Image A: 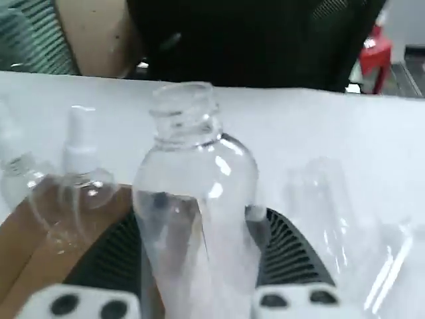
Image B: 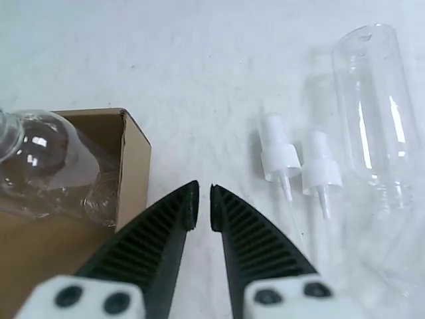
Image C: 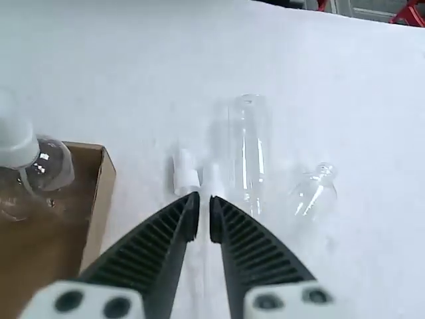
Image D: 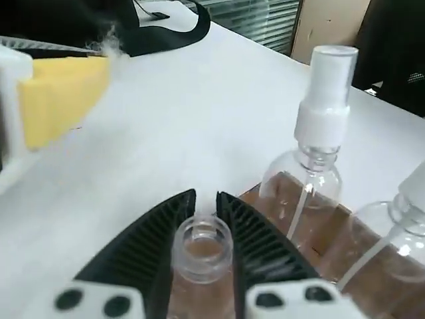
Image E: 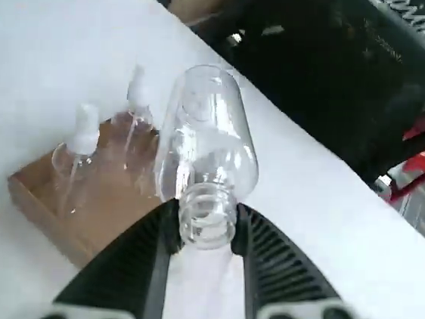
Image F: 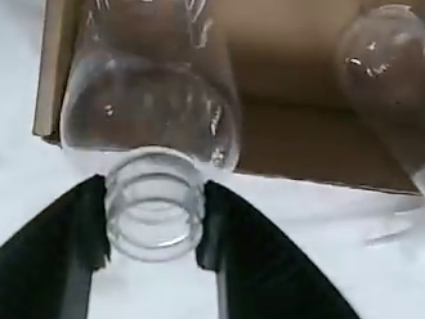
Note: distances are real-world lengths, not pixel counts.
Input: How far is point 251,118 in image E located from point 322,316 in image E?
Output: 17.8 inches
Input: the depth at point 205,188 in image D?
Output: 11.0 inches
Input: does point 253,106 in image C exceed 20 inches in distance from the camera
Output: nope
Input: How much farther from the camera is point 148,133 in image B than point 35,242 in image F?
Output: 4.5 inches
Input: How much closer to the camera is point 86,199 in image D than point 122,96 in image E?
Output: 7.6 inches
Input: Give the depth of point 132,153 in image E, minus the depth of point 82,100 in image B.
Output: 5.9 inches
